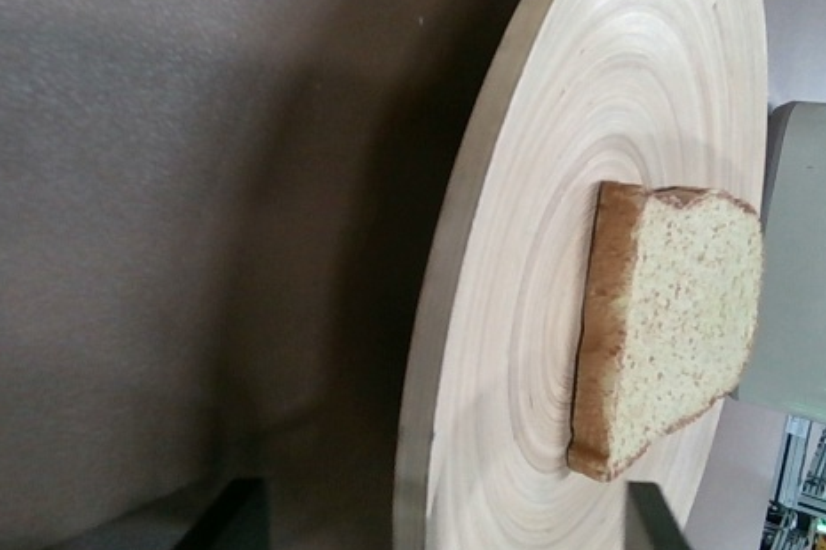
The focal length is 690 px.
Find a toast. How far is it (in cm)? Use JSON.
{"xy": [665, 322], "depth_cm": 27.5}
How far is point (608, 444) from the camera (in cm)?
25.2
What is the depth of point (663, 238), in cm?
26.0
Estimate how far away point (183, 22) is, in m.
0.117
